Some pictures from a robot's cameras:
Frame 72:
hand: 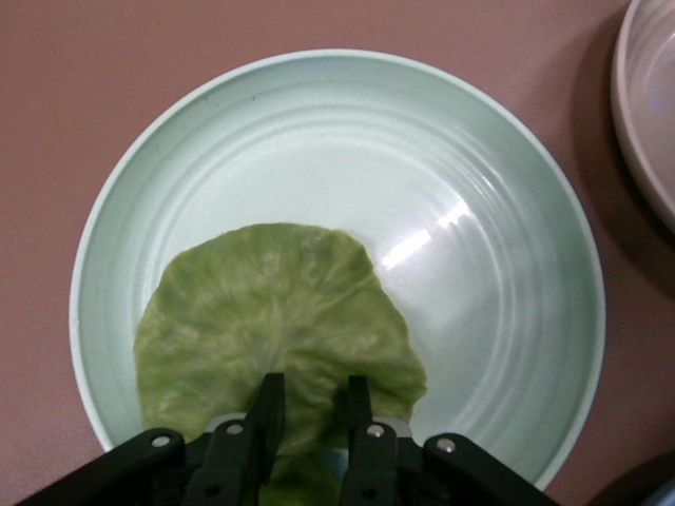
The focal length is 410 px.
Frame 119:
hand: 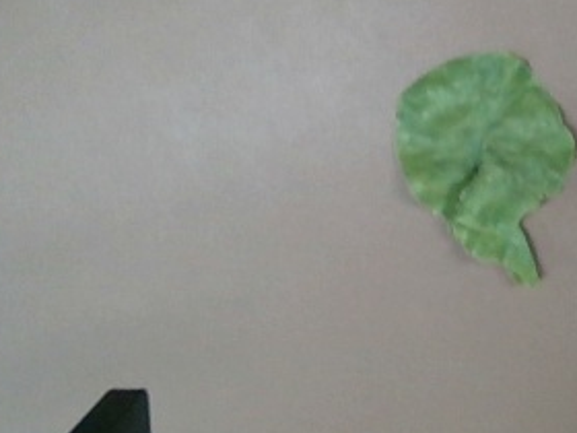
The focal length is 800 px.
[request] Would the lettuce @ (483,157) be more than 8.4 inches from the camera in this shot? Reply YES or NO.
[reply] YES
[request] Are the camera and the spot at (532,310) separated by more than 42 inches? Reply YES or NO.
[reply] NO
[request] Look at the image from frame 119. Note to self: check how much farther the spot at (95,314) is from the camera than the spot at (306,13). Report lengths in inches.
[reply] 3.3 inches
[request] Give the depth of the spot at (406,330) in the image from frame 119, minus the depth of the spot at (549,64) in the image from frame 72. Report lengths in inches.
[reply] 12.8 inches
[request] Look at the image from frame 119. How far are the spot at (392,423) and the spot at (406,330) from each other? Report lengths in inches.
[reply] 2.6 inches
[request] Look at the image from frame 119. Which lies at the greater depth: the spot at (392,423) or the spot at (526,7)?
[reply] the spot at (392,423)
